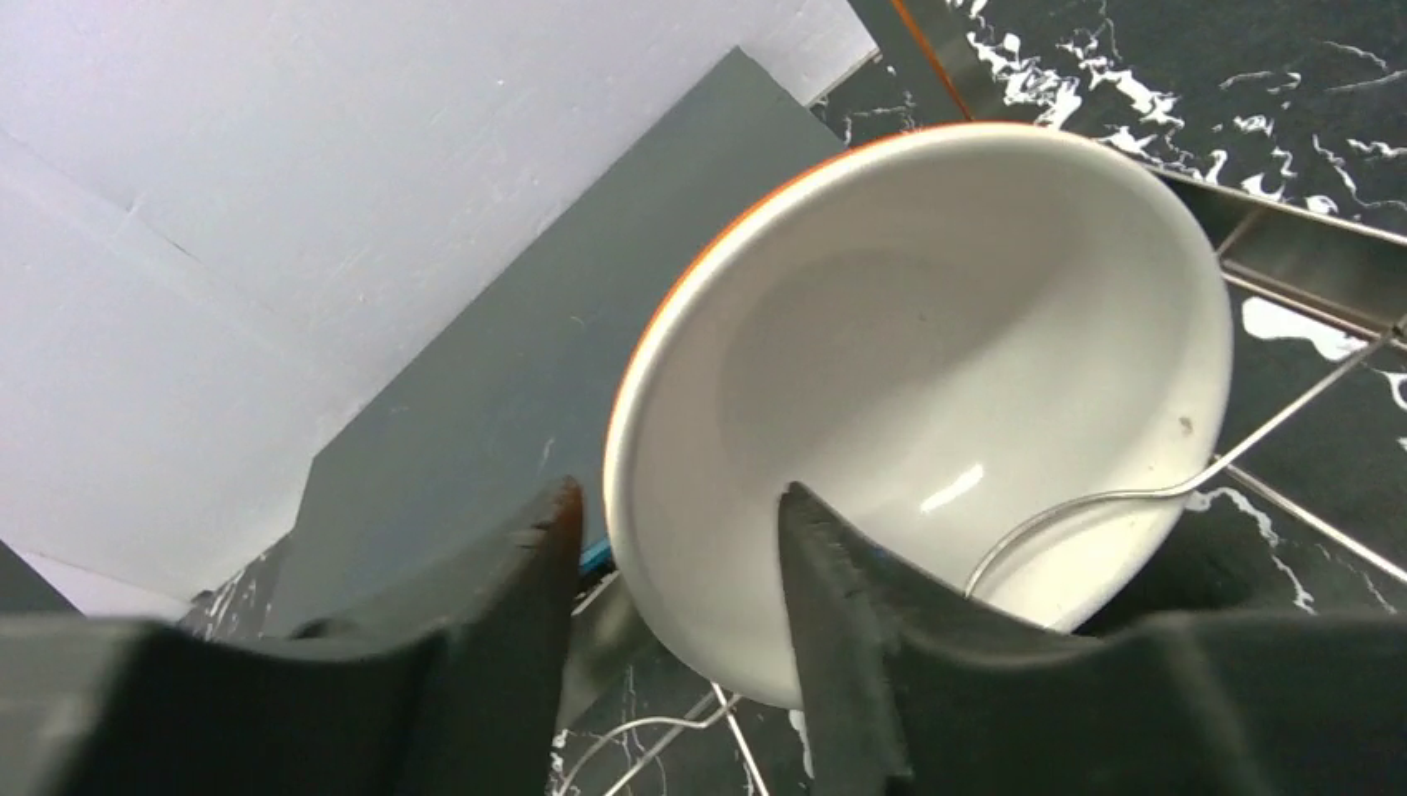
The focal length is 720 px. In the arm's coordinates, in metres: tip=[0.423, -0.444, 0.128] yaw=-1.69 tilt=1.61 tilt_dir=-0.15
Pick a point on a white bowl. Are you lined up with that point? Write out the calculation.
White bowl: pixel (934, 344)
Spot straight below the gripper: (910, 660)
Offset right in the picture ~ 0.055 m
Offset up in the picture ~ 0.021 m
Picture right, in the arm's axes = (cos(yaw), sin(yaw)) = (cos(-1.69), sin(-1.69)) = (-0.119, -0.993)
Picture up, in the arm's axes = (-sin(yaw), cos(yaw)) = (0.993, -0.119)
Move = offset right * picture right + offset up * picture up = 0.055 * (-0.119, -0.993) + 0.021 * (0.993, -0.119) = (0.014, -0.057) m
Goal = tip + move = (0.423, -0.444) + (0.014, -0.057) = (0.437, -0.501) m
Distance to move = sqrt(0.014**2 + (-0.057)**2) = 0.059 m
Lined up (within 0.02 m)? 0.059 >= 0.02, so no
